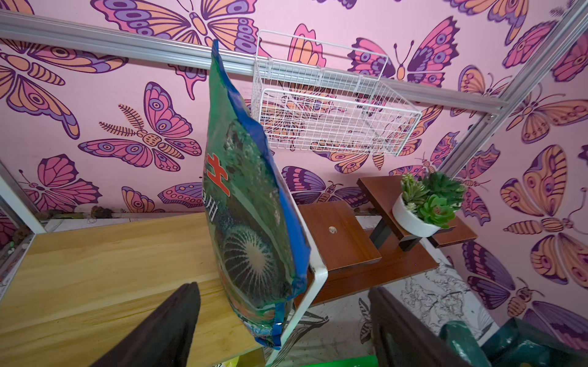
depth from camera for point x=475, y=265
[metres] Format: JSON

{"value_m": 0.626}

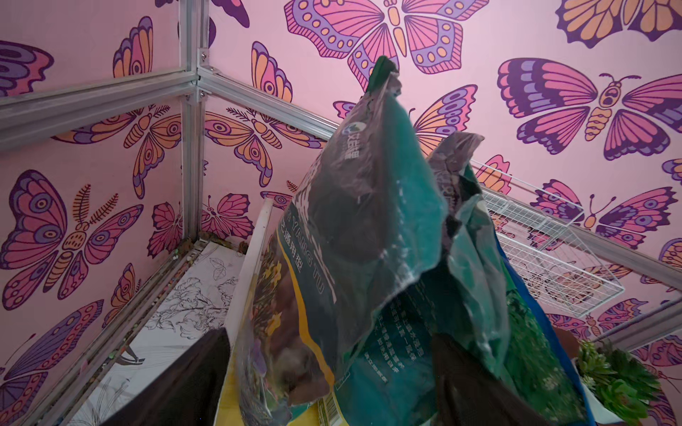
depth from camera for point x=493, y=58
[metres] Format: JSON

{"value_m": 0.385}

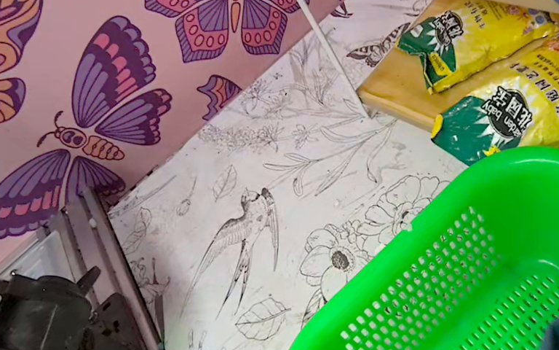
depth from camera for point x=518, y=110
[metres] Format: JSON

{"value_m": 0.378}

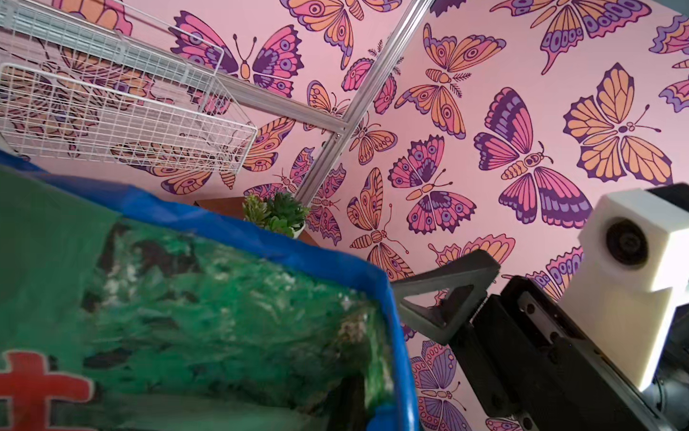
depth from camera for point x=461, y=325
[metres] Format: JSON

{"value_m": 0.202}

